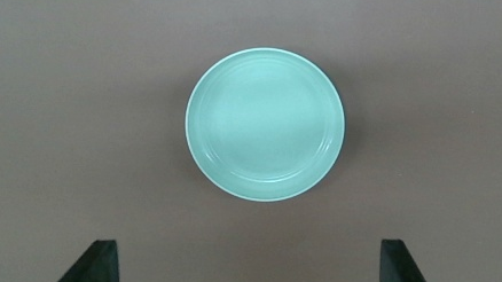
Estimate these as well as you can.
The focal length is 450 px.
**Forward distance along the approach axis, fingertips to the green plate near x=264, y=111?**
About 406mm

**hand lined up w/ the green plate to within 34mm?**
Yes

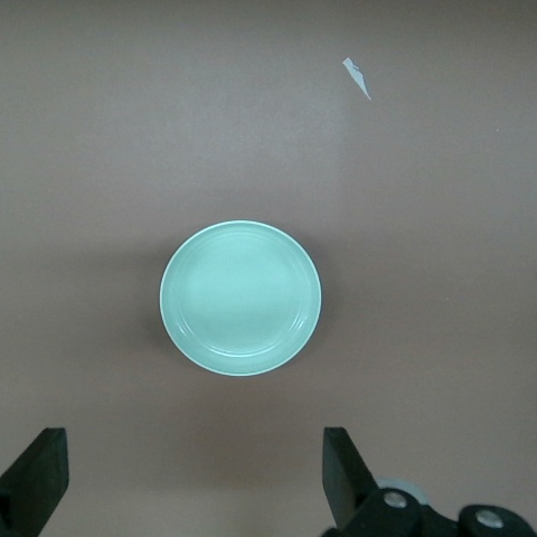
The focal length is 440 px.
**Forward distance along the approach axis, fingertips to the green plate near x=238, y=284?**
About 387mm

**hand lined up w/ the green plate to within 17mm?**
No

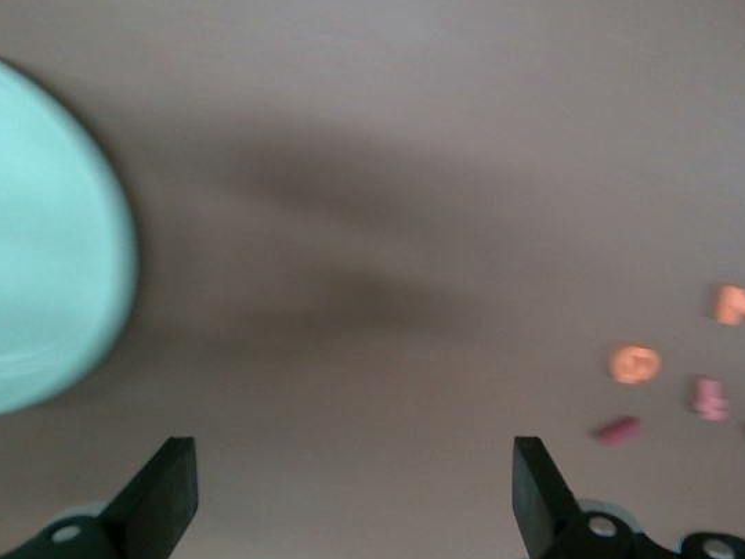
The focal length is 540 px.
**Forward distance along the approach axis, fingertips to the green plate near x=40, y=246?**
About 120mm

